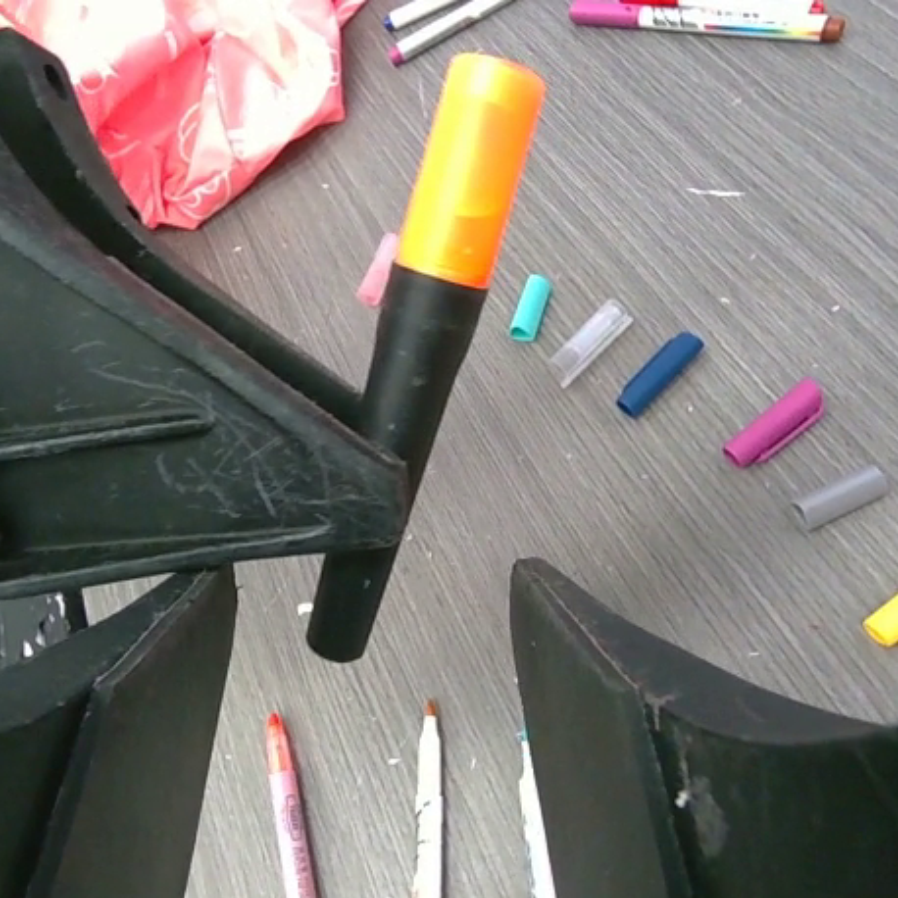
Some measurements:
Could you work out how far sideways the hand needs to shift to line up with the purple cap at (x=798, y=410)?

About 162 millimeters right.

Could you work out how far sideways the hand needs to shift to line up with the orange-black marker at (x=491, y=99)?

About 18 millimeters right.

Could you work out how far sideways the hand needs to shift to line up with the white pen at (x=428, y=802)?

About 20 millimeters right.

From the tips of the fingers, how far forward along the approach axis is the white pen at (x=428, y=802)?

10 millimeters along the approach axis.

